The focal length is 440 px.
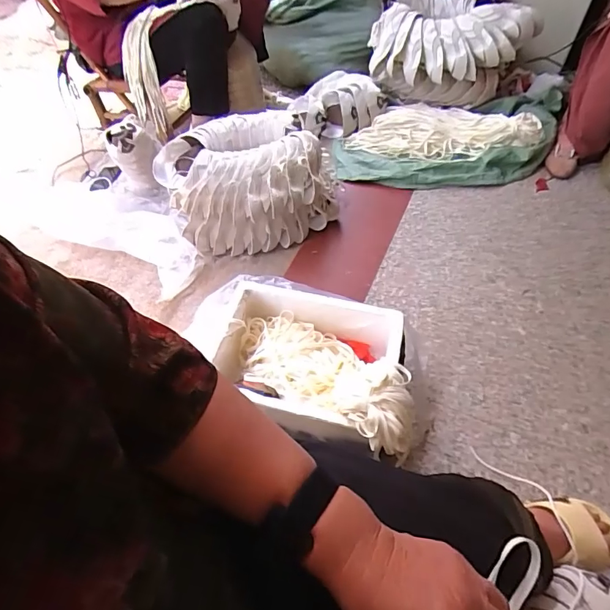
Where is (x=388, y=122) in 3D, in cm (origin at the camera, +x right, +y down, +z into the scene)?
(26.5, -58.3, 140.8)

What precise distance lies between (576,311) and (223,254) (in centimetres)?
87.7

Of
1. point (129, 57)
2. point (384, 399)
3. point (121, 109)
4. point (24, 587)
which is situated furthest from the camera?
point (121, 109)

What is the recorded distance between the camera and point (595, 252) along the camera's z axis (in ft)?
3.685

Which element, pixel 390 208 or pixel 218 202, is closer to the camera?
pixel 218 202

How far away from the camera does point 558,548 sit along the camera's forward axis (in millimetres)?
684

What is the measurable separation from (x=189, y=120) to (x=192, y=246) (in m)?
0.680

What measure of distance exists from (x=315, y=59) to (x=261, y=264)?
1088 mm

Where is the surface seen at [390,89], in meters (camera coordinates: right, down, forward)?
(0.292, -0.740, 1.508)

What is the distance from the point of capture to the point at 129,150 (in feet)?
4.201

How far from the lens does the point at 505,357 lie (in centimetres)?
96.8

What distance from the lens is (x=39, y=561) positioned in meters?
0.189

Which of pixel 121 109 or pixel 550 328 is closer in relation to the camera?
pixel 550 328

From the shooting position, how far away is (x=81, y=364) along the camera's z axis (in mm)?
222

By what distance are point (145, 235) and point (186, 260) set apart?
0.159 meters

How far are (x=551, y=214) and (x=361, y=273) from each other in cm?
56.9

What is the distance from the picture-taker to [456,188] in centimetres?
129.0

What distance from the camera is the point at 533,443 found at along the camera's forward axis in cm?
85.9

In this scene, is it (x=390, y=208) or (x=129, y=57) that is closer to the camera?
(x=390, y=208)

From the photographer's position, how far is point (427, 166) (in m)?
1.334

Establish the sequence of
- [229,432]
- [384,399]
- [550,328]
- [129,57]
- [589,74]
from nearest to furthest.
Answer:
[229,432]
[384,399]
[550,328]
[589,74]
[129,57]

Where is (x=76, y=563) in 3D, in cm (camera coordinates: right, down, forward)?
(-10.4, 11.7, 20.0)

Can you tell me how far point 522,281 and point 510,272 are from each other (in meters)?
0.036
